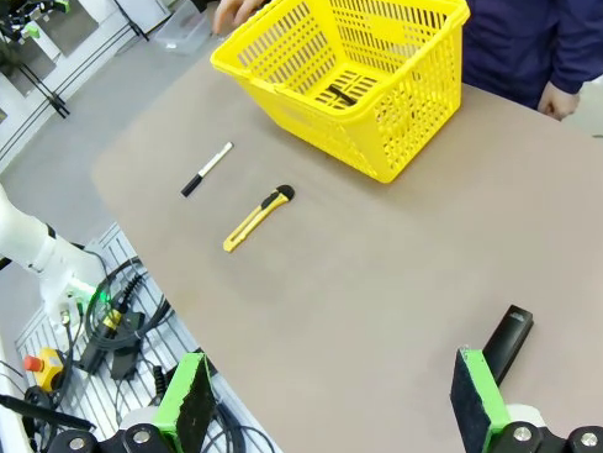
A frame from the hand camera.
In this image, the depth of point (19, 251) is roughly 82.4 centimetres.
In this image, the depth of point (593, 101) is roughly 157.7 centimetres.
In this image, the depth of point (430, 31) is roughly 60.2 centimetres.
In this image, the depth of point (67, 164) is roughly 303.8 centimetres.
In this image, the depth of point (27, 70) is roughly 337.3 centimetres.
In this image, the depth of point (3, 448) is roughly 79.8 centimetres.
